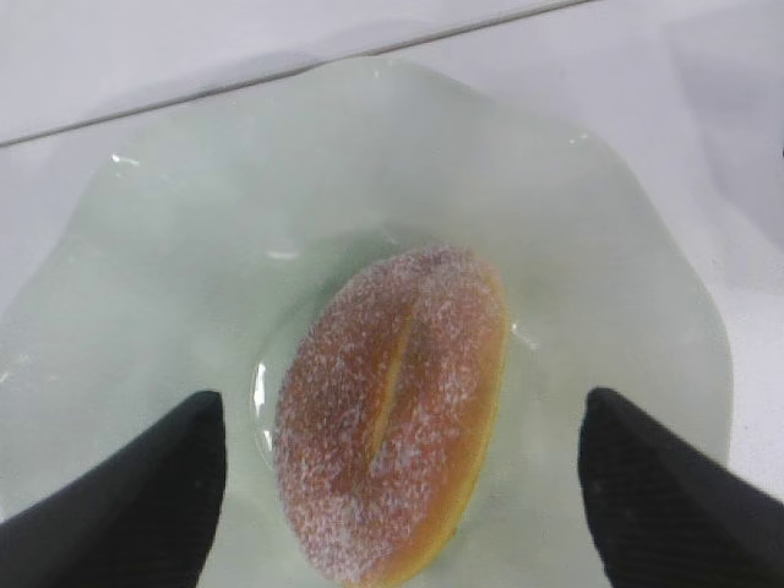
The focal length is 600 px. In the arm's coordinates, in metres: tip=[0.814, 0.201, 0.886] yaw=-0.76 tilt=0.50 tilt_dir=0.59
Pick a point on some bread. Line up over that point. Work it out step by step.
Bread: pixel (392, 403)
Spot straight below the gripper: (384, 412)
Gap right in the image ≈ 0.002 m
Gap up in the image ≈ 0.002 m
Image right, in the arm's axes = (cos(yaw), sin(yaw)) = (cos(-0.76), sin(-0.76)) = (0.725, -0.689)
Image up, in the arm's axes = (-sin(yaw), cos(yaw)) = (0.689, 0.725)
Move = gap right × image right + gap up × image up = 0.002 × (0.725, -0.689) + 0.002 × (0.689, 0.725) = (0.003, 0.000) m
New position = tip + move = (0.814, 0.201) + (0.003, 0.000) = (0.817, 0.201) m
Length of the move = √(0.003² + 0.000²) = 0.003 m
Lined up before the move (within 0.02 m)? 0.003 < 0.02, so yes
